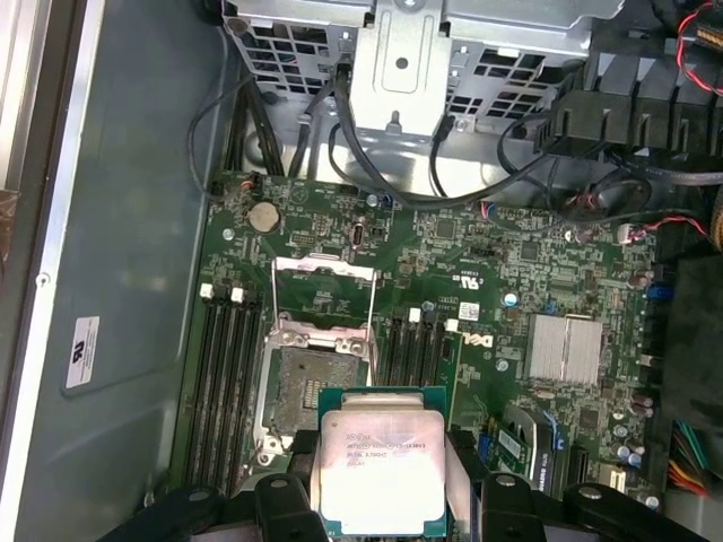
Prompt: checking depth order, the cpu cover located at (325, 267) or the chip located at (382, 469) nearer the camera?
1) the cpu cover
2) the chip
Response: 2

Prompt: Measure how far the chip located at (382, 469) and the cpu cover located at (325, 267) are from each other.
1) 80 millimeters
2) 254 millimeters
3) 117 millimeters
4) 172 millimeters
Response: 4

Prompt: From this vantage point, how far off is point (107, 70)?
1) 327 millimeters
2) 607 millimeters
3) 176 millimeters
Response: 3

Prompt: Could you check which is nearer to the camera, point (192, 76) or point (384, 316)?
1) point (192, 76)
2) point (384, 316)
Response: 1

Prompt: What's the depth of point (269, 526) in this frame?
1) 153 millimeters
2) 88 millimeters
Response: 2

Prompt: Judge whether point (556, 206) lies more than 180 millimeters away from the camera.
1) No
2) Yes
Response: 2

